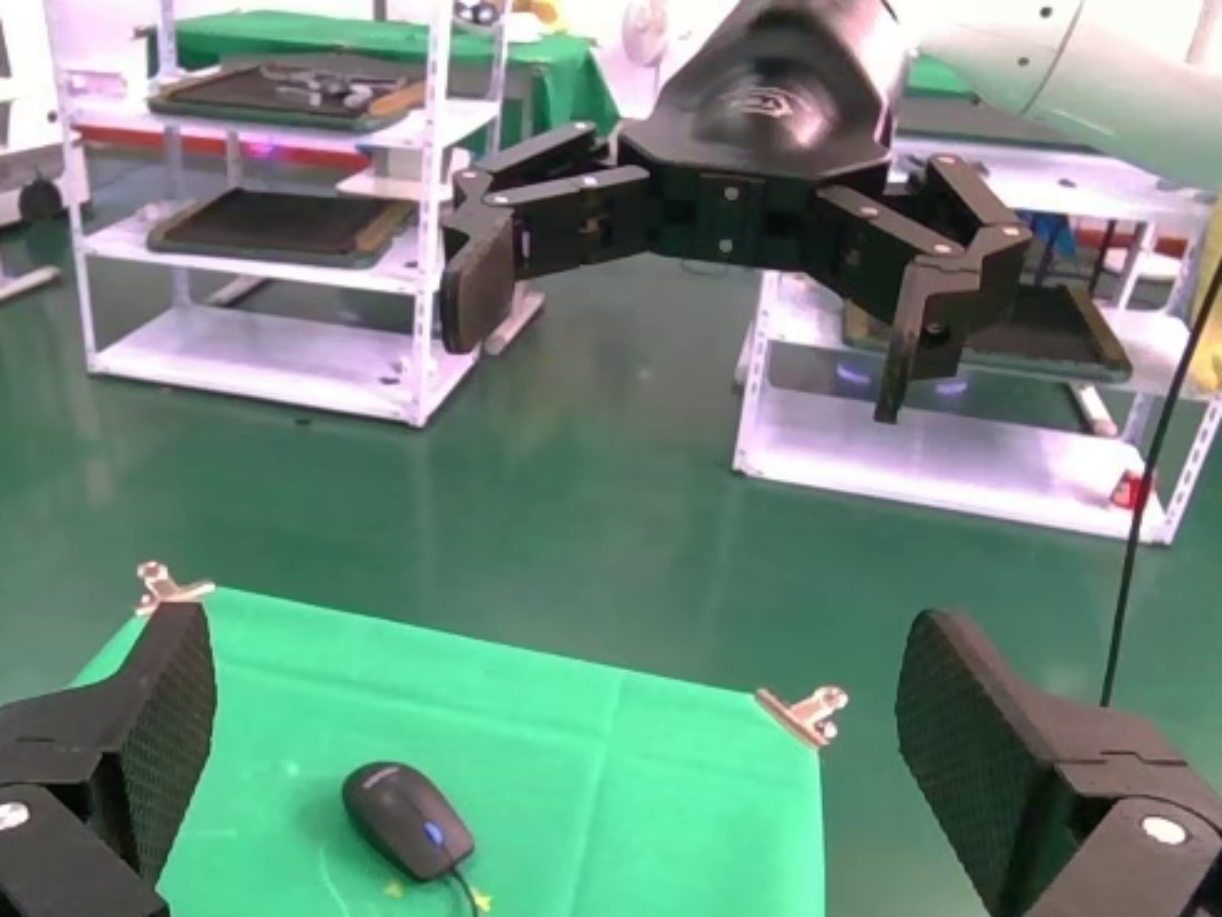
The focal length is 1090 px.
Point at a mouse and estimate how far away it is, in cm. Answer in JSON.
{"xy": [403, 815], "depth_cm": 70.7}
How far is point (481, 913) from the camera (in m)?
0.688
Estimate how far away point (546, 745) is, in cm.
81.6
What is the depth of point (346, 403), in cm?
259.6
